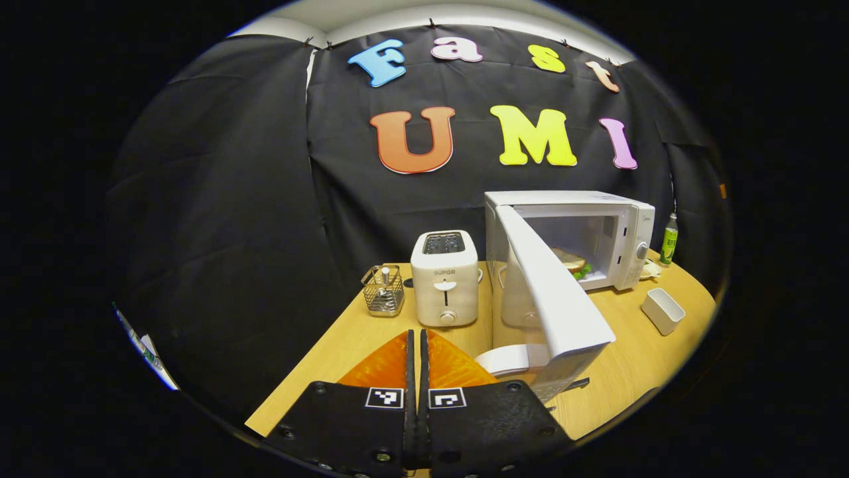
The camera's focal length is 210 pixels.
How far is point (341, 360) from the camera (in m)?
0.30
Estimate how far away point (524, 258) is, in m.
0.14
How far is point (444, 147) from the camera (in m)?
0.66
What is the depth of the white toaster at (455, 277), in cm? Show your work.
Physical size: about 11.5 cm
Endpoints: (413, 282), (480, 275)
Size in pixels = sqrt((480 - 413)^2 + (282 - 275)^2) = 67 px
Depth = focal length * physical size / size in pixels = 210 * 11.5 / 67 = 36.0 cm
